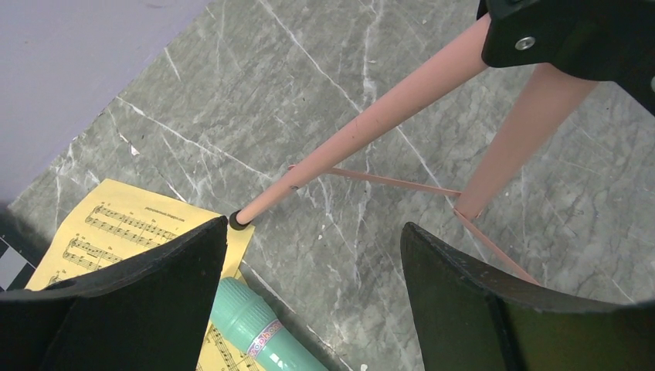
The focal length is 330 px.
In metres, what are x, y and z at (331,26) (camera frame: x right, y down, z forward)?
(0.006, -0.197, 0.408)

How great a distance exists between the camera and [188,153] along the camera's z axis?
1.284 feet

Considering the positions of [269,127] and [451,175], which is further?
[269,127]

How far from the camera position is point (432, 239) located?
11.5 cm

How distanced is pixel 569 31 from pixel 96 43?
0.482 metres

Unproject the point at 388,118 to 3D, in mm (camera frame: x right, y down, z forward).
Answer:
(26, -29, 139)

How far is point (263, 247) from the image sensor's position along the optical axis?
338mm

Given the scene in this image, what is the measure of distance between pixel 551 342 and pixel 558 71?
0.303ft

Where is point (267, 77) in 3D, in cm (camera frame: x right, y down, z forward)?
(-7.1, -13.3, 40.2)

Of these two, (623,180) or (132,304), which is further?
(623,180)

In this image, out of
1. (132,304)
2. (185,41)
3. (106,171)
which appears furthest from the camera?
(185,41)

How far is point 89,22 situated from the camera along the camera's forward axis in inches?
15.04

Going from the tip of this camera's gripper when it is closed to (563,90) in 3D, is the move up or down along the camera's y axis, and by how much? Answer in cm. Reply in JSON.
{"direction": "up", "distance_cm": 5.1}

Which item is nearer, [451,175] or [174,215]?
[451,175]

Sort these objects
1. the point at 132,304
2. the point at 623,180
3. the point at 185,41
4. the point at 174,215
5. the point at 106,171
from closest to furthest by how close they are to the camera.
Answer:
the point at 132,304 → the point at 623,180 → the point at 174,215 → the point at 106,171 → the point at 185,41

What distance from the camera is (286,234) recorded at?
337 mm

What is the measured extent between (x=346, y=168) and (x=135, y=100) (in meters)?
0.301

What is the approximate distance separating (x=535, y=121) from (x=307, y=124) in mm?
265

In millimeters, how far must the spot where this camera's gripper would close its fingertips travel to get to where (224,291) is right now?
180

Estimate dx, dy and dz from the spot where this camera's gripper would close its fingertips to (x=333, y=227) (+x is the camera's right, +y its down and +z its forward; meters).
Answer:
(0.013, 0.022, 0.181)

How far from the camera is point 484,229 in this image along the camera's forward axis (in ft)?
0.989

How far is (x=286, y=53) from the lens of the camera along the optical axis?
0.409 metres

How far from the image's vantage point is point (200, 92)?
1.365 feet

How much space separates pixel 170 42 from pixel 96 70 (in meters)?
0.100

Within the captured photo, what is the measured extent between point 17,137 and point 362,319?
1.477ft

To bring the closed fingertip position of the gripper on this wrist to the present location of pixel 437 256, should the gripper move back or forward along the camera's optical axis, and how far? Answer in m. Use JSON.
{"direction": "back", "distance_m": 0.048}

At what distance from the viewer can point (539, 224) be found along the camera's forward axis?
0.962ft
